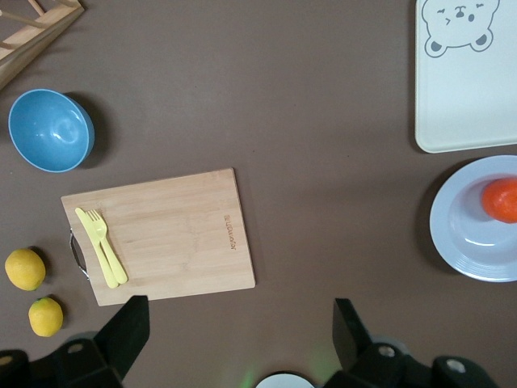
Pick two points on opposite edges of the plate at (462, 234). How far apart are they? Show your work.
True size ≈ 21.9 cm
Opposite edges: (473, 162), (473, 278)
Size in the image = 278 − 162 = 116 px
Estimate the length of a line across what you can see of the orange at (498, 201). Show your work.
True size ≈ 7.0 cm
Opposite edges: (498, 179), (498, 220)
Size in the image = 220 − 179 = 41 px
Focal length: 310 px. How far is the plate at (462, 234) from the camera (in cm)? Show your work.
Distance = focal length × true size / size in the image = 310 × 21.9 / 116 = 58.5 cm
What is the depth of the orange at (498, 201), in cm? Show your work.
Distance = focal length × true size / size in the image = 310 × 7.0 / 41 = 52.9 cm
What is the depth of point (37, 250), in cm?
62.5
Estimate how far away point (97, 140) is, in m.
0.563
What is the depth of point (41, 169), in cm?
52.8
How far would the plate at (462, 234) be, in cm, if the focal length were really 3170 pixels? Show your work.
Distance = focal length × true size / size in the image = 3170 × 21.9 / 116 = 598.5 cm
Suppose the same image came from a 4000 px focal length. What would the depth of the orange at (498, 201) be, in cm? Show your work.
Distance = focal length × true size / size in the image = 4000 × 7.0 / 41 = 682.9 cm
